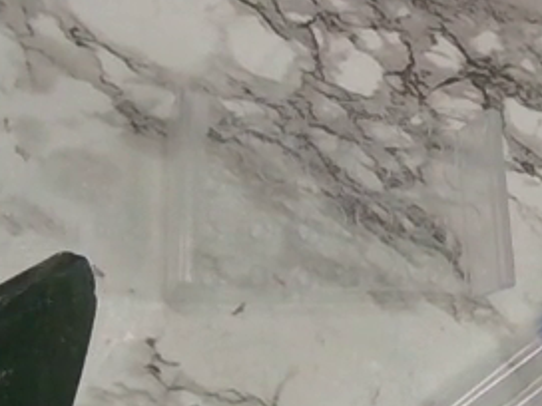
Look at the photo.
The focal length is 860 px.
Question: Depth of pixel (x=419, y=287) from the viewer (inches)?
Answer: That's 14.3in.

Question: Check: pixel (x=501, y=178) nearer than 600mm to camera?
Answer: yes

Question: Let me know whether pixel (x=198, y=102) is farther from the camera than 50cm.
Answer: no

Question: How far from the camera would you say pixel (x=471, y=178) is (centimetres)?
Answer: I'd estimate 38.1cm.

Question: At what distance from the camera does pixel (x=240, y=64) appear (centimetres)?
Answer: That's 36.9cm.

